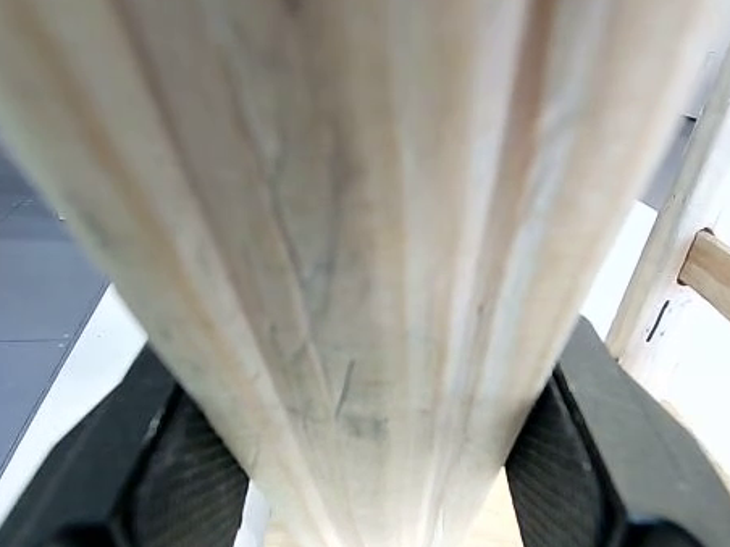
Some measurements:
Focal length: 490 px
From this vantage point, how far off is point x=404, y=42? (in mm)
Roughly 37 millimetres.
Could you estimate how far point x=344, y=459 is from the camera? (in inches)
Roughly 2.6 inches.
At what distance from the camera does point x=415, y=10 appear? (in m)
Roughly 0.036 metres.
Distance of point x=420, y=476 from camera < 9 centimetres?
Yes.
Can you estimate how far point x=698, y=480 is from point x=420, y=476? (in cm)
Roughly 3.4 centimetres.
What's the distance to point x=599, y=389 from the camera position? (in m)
Roughly 0.062 metres.
